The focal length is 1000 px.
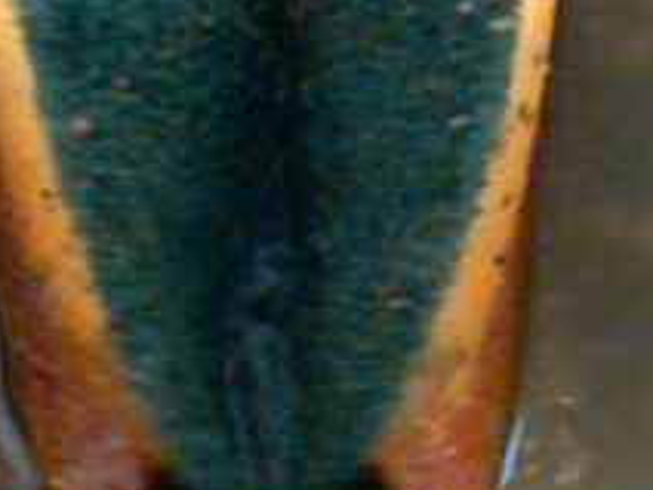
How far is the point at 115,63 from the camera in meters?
0.08

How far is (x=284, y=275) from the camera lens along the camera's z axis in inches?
3.26

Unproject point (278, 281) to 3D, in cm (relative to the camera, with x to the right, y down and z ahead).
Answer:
(-0.4, 0.3, 8.3)

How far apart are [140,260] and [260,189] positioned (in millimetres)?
12

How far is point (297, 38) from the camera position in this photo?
0.269 feet

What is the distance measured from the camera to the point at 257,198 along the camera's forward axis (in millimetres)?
82

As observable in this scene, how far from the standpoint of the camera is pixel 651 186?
11.3 cm

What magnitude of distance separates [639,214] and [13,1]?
0.231 ft

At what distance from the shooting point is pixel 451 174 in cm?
8.6

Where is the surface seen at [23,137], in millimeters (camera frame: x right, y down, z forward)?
(-26, -9, 84)

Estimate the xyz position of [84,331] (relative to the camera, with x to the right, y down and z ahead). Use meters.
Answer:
(-0.021, 0.007, 0.085)

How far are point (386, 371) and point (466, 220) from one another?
0.01 meters

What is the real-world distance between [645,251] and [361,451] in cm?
4.7

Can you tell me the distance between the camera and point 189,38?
0.266ft

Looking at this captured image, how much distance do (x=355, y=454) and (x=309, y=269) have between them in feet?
0.05

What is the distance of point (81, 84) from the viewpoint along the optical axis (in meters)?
0.08

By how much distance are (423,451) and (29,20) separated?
0.164ft

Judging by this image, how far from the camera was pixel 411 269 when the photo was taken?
0.280 feet
